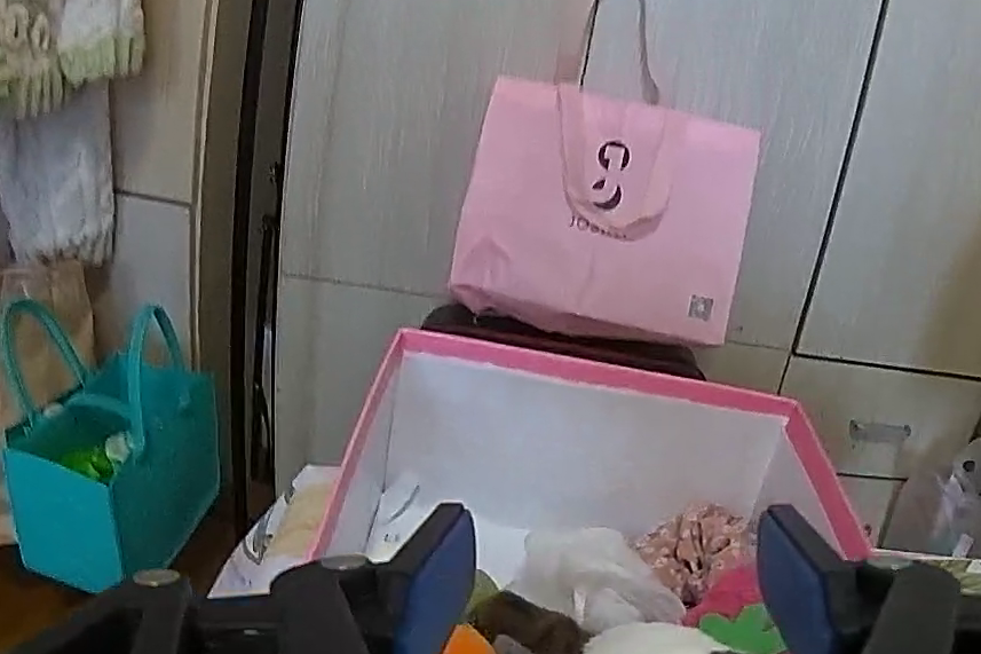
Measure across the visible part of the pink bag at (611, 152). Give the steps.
Physical size ≈ 31.3 cm
Edges: (484, 127), (753, 181)
Apparent size = √((753 - 484)² + (181 - 127)²) = 274 px
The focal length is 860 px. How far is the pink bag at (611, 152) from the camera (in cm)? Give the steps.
Distance = focal length · physical size / apparent size = 860 · 31.3 / 274 = 98.2 cm
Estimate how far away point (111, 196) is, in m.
1.107
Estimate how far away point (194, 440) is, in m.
1.041
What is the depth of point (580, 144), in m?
0.952
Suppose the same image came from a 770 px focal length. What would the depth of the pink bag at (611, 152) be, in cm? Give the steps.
Distance = focal length · physical size / apparent size = 770 · 31.3 / 274 = 88.0 cm
